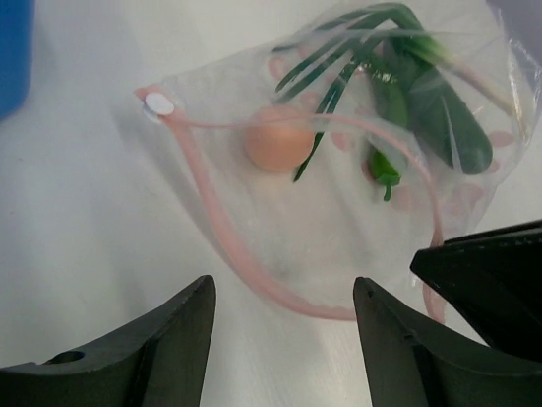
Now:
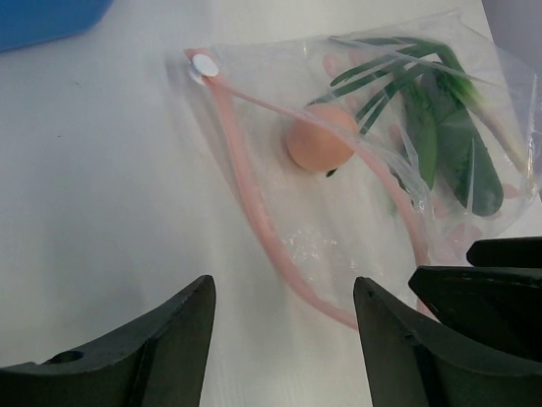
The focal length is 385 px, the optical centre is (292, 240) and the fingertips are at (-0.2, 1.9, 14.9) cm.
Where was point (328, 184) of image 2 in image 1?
[300, 180]
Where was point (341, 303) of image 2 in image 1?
[338, 302]
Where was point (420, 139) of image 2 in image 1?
[390, 113]
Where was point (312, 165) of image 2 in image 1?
[280, 165]
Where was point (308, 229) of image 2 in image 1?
[287, 231]
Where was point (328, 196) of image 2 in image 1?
[302, 192]
